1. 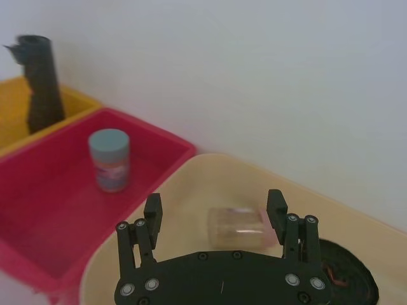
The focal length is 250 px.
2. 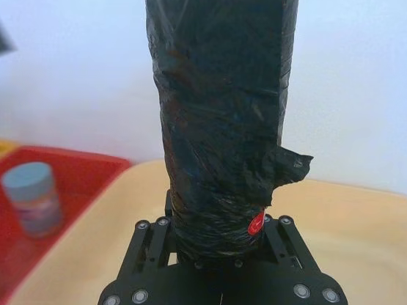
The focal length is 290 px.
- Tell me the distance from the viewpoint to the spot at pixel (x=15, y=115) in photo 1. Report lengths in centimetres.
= 44.2
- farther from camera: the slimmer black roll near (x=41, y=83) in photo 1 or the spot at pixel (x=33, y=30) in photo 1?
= spot at pixel (x=33, y=30) in photo 1
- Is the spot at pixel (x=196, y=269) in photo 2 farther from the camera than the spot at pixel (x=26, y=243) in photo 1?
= no
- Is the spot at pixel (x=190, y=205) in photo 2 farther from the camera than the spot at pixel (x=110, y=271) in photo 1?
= no
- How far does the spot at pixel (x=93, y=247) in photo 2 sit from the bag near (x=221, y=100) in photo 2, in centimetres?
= 26.8
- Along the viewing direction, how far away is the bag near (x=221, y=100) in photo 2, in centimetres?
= 8.2
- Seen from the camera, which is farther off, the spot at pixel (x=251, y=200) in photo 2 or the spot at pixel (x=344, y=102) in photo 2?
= spot at pixel (x=344, y=102) in photo 2
